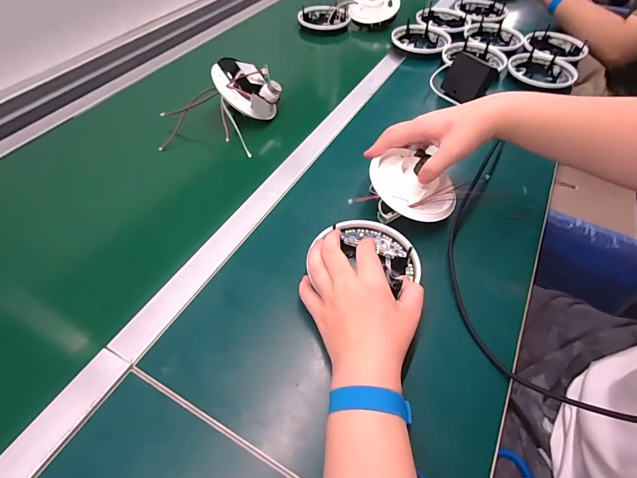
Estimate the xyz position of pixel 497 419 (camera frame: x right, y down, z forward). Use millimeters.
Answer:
(176, 177, 349)

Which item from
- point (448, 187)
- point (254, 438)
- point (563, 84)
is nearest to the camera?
point (254, 438)

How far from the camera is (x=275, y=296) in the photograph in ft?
1.39

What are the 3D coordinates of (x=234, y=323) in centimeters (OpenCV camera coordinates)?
(-9.3, 9.4, 39.8)

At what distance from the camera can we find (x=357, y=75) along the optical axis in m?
1.31

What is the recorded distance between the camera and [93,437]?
0.33 meters

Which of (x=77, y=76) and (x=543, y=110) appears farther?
(x=77, y=76)

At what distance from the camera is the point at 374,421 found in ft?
1.04

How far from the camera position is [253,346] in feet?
1.25

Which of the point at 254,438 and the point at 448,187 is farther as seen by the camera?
the point at 448,187

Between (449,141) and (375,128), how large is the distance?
23.0cm

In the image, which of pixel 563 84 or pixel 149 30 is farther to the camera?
pixel 149 30

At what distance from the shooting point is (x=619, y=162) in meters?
0.39

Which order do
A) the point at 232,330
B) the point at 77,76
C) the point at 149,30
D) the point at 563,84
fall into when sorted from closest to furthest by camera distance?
1. the point at 232,330
2. the point at 563,84
3. the point at 77,76
4. the point at 149,30

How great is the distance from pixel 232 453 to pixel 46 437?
0.17 metres

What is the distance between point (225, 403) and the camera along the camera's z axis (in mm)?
346

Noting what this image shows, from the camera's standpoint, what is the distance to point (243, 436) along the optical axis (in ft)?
1.08

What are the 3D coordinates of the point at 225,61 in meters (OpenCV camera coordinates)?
(-0.160, -0.306, 0.618)

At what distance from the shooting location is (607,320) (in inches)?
20.23

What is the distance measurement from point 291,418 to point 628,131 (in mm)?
452

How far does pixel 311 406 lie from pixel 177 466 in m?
0.13

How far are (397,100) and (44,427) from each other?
698 mm

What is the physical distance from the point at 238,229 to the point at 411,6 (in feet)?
4.22
